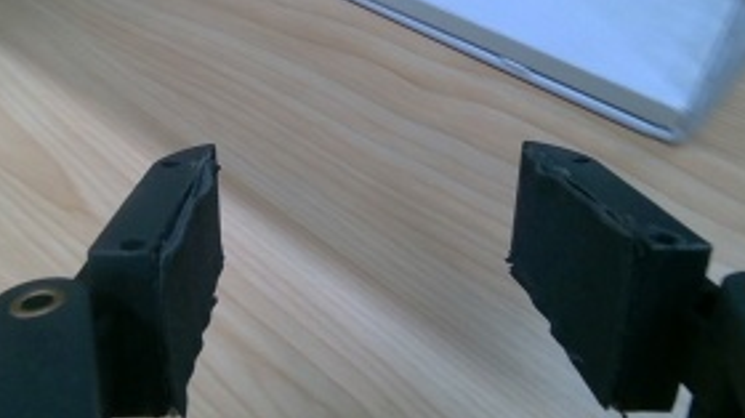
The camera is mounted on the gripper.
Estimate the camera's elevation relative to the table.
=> 157 millimetres
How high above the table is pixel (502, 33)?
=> 15 millimetres
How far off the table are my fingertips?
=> 63 millimetres
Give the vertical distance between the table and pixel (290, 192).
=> 0 millimetres
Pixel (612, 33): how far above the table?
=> 16 millimetres
